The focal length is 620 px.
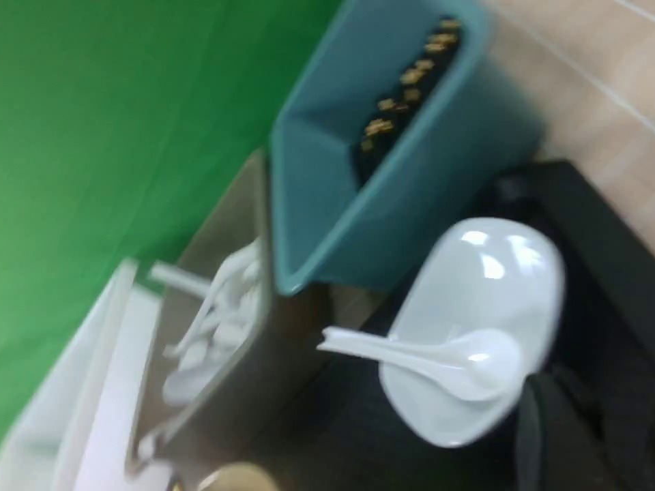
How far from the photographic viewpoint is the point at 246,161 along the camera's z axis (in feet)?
2.225

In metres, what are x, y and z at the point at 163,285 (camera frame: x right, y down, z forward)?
(-0.188, 0.046, 0.730)

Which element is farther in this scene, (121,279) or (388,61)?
(121,279)

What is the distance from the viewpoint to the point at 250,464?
51.9cm

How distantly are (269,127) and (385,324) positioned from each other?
1.014 feet

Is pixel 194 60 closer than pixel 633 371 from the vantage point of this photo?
No

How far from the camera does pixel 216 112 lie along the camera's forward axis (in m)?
0.656

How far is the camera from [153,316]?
2.241 feet

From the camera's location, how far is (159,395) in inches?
23.73

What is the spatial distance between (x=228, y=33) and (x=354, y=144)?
6.36 inches

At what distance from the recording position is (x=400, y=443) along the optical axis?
391mm

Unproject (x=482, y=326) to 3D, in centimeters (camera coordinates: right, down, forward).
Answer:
(9.3, 4.9, 36.6)

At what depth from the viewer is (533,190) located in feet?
1.204

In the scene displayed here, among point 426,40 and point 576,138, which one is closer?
point 576,138

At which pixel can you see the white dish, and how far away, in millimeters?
(492, 273), 364 millimeters

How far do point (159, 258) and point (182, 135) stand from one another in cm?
16.5

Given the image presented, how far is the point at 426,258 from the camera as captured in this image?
428 mm

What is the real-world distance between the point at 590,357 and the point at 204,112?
18.90 inches
